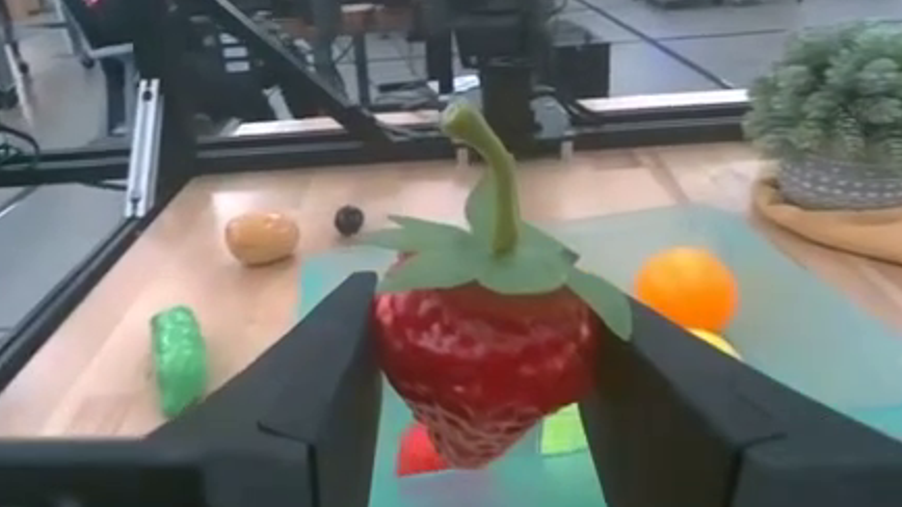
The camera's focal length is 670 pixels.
Prompt: Grasp planning: width of the tan lumpy toy potato?
Response: roughly 56 millimetres

Prompt: How far is the strawberry seen at (491, 312) from where the picture was taken?
Response: About 81 millimetres.

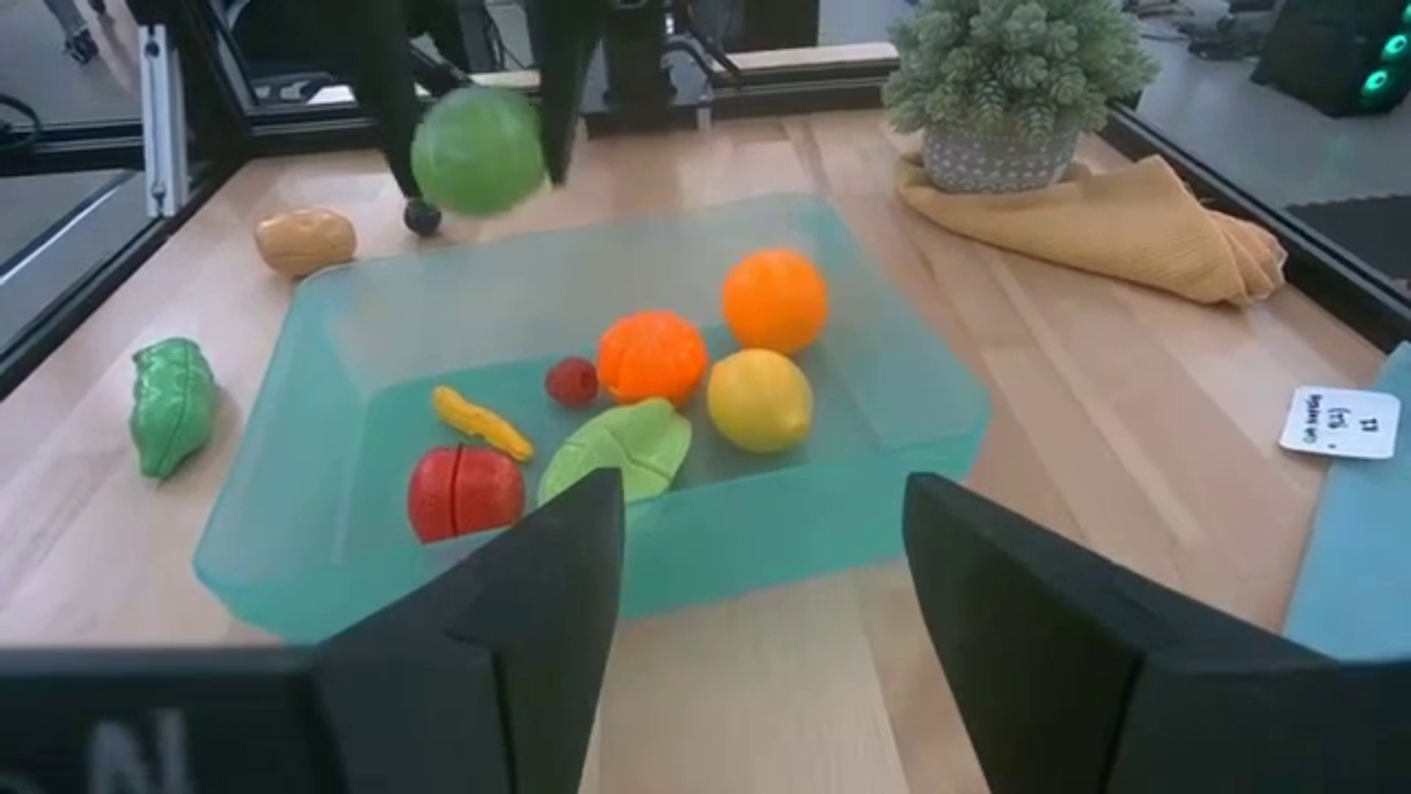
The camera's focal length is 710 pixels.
Prompt: Grasp planning: width of the lemon seen at (757, 389)?
Response: roughly 44 millimetres

Prompt: How far is the tan cloth from where the picture was taken?
Response: About 409 millimetres.

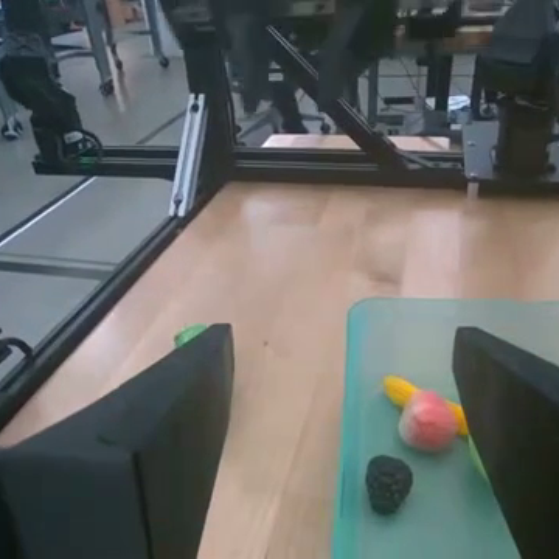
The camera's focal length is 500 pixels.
Prompt: Grasp planning: width of the dark berry?
Response: roughly 21 millimetres

Prompt: How far is the dark berry from where the picture was taken?
Response: About 248 millimetres.

